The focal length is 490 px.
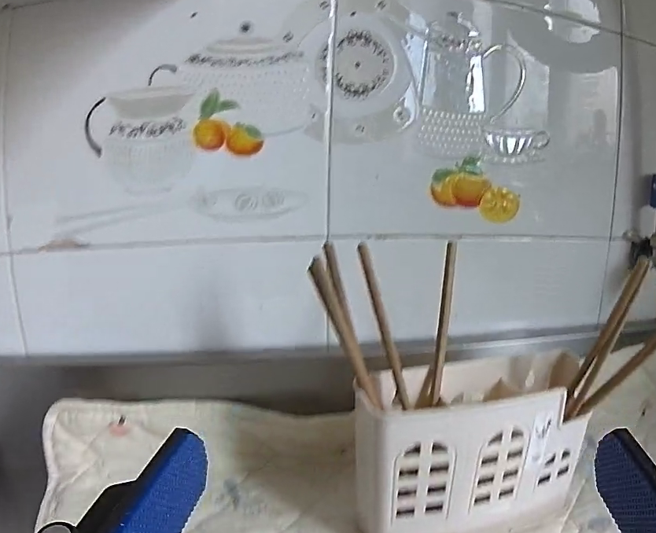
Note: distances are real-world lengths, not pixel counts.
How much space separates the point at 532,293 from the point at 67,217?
0.493m

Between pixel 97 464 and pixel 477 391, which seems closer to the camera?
pixel 477 391

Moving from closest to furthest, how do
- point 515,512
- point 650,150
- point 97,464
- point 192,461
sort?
point 192,461 < point 515,512 < point 97,464 < point 650,150

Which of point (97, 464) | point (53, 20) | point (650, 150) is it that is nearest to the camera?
point (53, 20)

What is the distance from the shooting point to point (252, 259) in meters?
0.454

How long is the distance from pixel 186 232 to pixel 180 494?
14.36 inches

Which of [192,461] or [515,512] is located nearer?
[192,461]

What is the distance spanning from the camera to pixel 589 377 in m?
0.323

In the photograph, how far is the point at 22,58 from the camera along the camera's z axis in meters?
0.375

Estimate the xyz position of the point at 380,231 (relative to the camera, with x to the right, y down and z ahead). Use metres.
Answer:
(0.050, -0.034, 0.464)

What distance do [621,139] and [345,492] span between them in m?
0.486

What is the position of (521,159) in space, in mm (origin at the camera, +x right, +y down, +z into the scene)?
(196, -114, 464)

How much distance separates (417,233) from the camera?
0.469m

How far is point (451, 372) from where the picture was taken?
36.5 centimetres

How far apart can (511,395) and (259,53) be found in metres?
0.371

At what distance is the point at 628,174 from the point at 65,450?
0.690 metres

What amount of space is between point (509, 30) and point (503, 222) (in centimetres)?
20.4

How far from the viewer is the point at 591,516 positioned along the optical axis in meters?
0.347

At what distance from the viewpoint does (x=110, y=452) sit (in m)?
0.427

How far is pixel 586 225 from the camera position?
0.491m

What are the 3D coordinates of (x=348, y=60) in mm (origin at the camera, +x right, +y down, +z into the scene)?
(14, -191, 422)

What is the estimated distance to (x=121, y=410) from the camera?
16.92 inches

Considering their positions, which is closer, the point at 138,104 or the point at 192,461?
the point at 192,461
